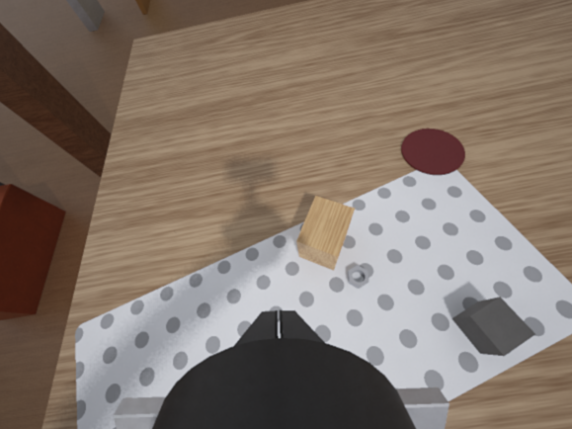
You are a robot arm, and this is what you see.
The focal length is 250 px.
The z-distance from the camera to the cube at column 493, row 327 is 28.7 cm.
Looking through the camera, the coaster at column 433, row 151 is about 43.5 cm away.
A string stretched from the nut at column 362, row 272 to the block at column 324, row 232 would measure 8.8 cm.
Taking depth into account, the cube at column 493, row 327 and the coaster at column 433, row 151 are 27.3 cm apart.
